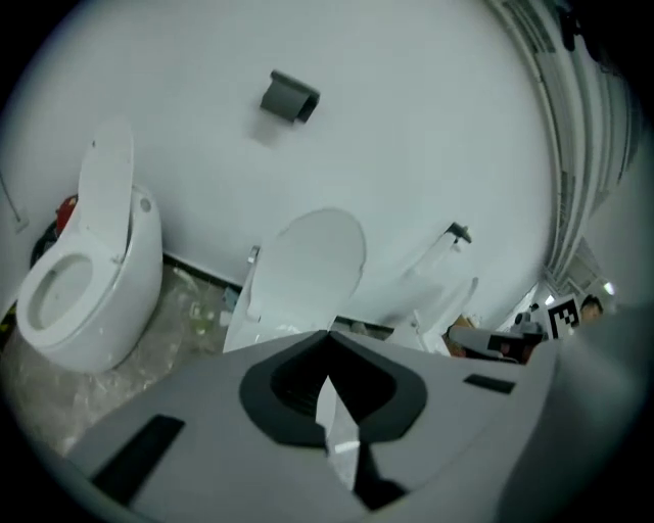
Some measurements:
What is the direct line distance between the point at (237, 257) and the point at (313, 142)?
A. 106.2 cm
B. 249.8 cm
C. 162.9 cm
D. 69.3 cm
-> D
Measure the point at (281, 196) to the point at (435, 169), straight line.
A. 38.4 cm
B. 75.9 cm
C. 19.4 cm
D. 9.8 cm
-> B
Depth check: which is nearer the camera, the point at (402, 277) or the point at (435, 169)?
A. the point at (435, 169)
B. the point at (402, 277)
-> A
Ranking the point at (449, 281) and the point at (237, 257) by distance from the camera, which comes out farther?
A. the point at (237, 257)
B. the point at (449, 281)
-> B
Measure how much further back the point at (218, 345) is relative to the point at (313, 142).
A. 6.8 cm
B. 2.1 cm
C. 3.8 cm
D. 12.4 cm
-> D
Range to the point at (281, 196)?
A. 17.6 cm
B. 63.5 cm
C. 33.4 cm
-> B
Say how far the point at (402, 277) is from the point at (218, 345).
A. 205.2 cm
B. 70.5 cm
C. 350.1 cm
D. 120.3 cm
-> D
